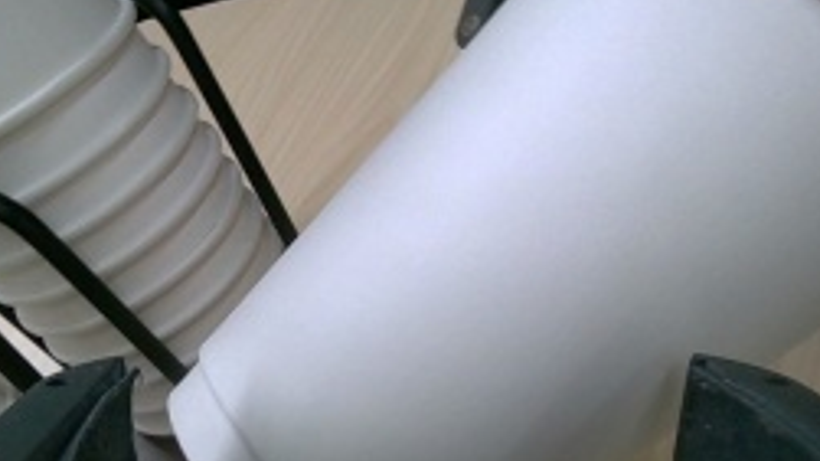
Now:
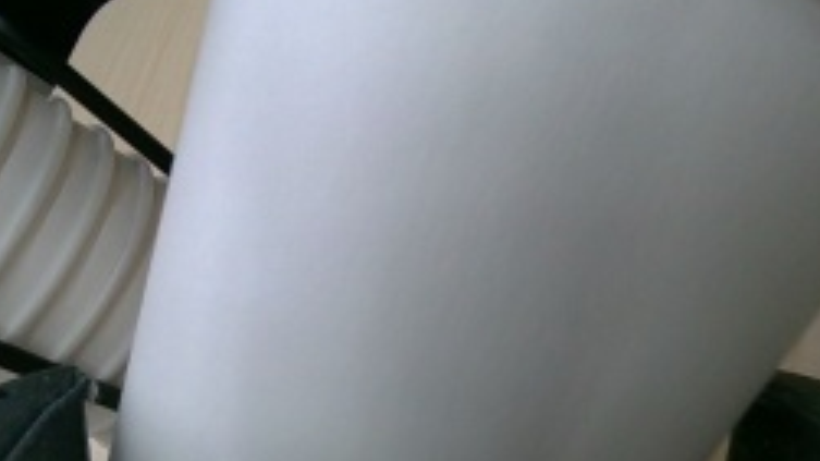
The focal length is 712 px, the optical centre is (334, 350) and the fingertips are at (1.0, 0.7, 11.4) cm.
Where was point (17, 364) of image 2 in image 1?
[99, 299]
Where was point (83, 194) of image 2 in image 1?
[194, 172]
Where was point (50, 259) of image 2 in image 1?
[156, 217]
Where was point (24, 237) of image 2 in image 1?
[143, 190]
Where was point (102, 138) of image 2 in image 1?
[213, 133]
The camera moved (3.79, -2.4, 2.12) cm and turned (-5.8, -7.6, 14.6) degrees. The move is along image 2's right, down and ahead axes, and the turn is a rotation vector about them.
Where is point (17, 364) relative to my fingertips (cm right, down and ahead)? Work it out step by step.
In image 1: (99, 299)
Lens distortion: small
Without the rotation = (99, 299) rotated by (5.8, 7.6, -14.6) degrees = (184, 277)
Shift in x = 184 − 17 = 167 px
Pixels from centre = 184 − 334 = -150 px
Depth = (focal length × move right − pixels from centre × move ahead) ÷ shift = (712 × 3.79 − (-150) × 2.12) ÷ 167 = (2698.48 − (-318)) ÷ 167 = 3016.48 ÷ 167 = 18.1 cm
Right of the camera = (x − centre x) × depth ÷ focal length = (17 − 334) × 18.1 ÷ 712 = -8.1 cm
Down from the camera = (y − centre y) × depth ÷ focal length = (364 − 350) × 18.1 ÷ 712 = 0.4 cm
From the fingertips = (right, down, depth) − fingertips = (-8.1, 0.4, 18.1) − (1.0, 0.7, 11.4) = (-9.1, -0.3, 6.7) cm
Between the fingers? no
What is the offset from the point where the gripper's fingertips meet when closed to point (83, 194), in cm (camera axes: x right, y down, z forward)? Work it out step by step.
In image 1: (194, 172)
Lens distortion: small
Without the rotation = (194, 172) rotated by (5.8, 7.6, -14.6) degrees = (237, 129)
Shift in x = 237 − 83 = 154 px
Pixels from centre = 237 − 334 = -97 px
Depth = (focal length × move right − pixels from centre × move ahead) ÷ shift = (712 × 3.79 − (-97) × 2.12) ÷ 154 = (2698.48 − (-205.64)) ÷ 154 = 2904.12 ÷ 154 = 18.9 cm
Right of the camera = (x − centre x) × depth ÷ focal length = (83 − 334) × 18.9 ÷ 712 = -6.7 cm
Down from the camera = (y − centre y) × depth ÷ focal length = (194 − 350) × 18.9 ÷ 712 = -4.1 cm
From the fingertips = (right, down, depth) − fingertips = (-6.7, -4.1, 18.9) − (1.0, 0.7, 11.4) = (-7.7, -4.8, 7.5) cm
Between the fingers? no
